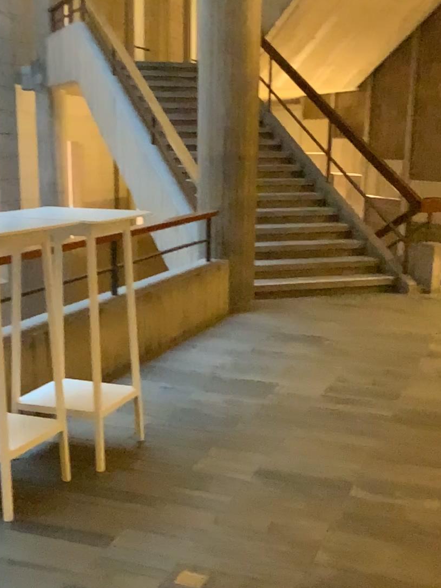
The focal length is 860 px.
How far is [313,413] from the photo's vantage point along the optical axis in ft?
16.0

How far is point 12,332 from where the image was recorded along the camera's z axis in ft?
12.7

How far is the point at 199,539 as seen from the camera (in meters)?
3.31

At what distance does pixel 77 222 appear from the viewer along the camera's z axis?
11.7 feet

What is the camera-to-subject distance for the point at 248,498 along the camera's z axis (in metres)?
3.70

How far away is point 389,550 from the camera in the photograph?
3243mm

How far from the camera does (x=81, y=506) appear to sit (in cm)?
357

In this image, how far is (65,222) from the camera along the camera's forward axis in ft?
11.6

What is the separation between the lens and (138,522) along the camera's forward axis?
3.44 meters
